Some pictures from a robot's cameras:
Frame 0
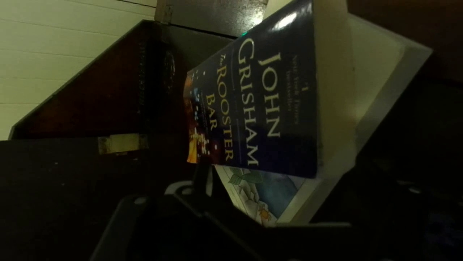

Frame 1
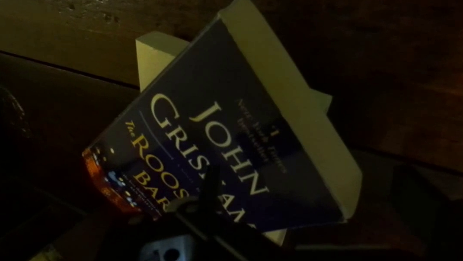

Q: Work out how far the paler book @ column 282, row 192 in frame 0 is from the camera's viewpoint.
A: The paler book @ column 282, row 192 in frame 0 sits about 21.2 cm away.
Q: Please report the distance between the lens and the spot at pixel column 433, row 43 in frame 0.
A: Approximately 14.6 cm.
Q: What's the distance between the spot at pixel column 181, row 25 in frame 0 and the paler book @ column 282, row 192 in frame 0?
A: I'd say 34.8 cm.
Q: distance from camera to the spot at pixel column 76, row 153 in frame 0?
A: Close to 25.8 cm.
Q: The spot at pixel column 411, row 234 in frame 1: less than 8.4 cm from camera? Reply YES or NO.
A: NO
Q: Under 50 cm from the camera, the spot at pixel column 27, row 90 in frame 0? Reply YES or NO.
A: NO
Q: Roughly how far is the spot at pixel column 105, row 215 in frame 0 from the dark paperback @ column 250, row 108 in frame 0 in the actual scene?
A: That's roughly 18.0 cm.
